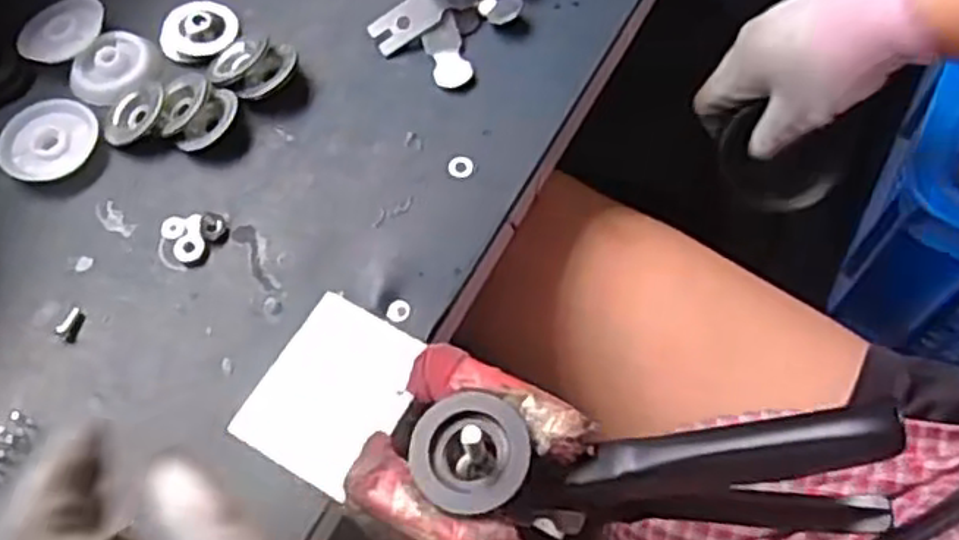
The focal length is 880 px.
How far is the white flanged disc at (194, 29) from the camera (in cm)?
49.6
